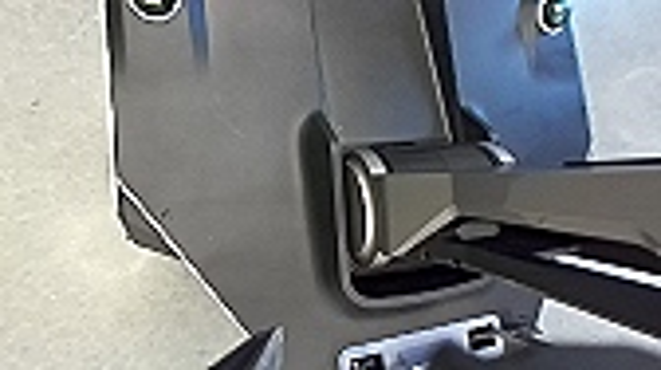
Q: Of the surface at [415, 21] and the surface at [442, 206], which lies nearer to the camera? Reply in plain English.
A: That's the surface at [442, 206].
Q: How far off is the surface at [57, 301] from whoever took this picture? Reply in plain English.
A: The camera is 621 millimetres from the surface at [57, 301].
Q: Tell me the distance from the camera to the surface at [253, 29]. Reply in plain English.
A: The surface at [253, 29] sits about 411 millimetres away.
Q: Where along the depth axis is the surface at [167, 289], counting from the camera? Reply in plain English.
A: I'd estimate 672 millimetres.
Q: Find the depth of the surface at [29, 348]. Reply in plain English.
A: Looks like 601 millimetres.
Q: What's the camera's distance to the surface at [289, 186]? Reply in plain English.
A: 398 millimetres, roughly.
